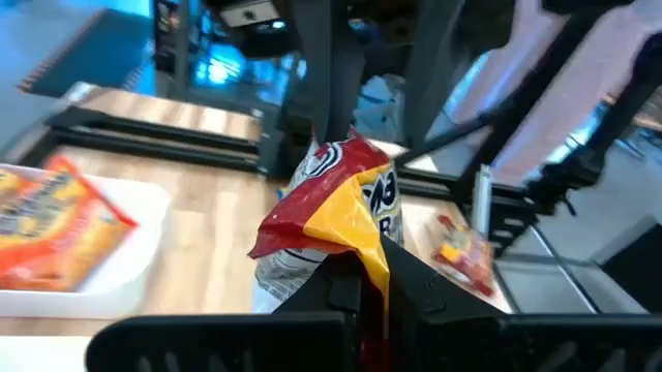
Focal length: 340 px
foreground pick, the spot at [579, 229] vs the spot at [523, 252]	spot at [523, 252]
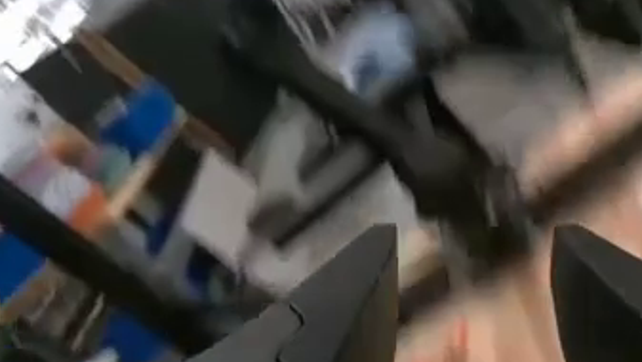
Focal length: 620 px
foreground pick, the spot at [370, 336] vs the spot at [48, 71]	spot at [370, 336]
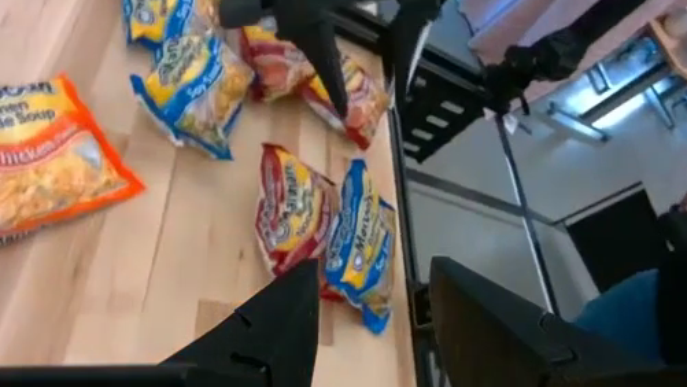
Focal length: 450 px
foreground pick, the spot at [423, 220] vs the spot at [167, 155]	spot at [167, 155]
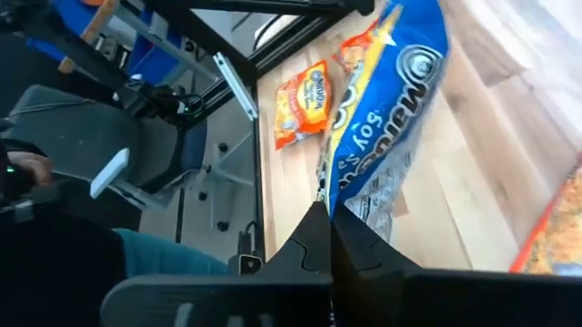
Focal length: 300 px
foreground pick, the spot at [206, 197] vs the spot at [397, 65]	spot at [397, 65]
